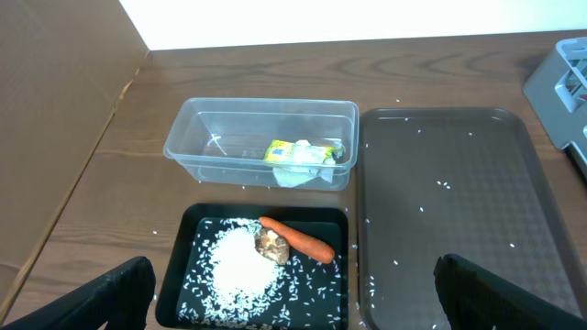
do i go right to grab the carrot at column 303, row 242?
Yes.

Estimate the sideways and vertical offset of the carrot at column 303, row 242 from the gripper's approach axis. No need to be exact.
1 cm to the right, 24 cm down.

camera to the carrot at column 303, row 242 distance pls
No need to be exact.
Roughly 46 cm.

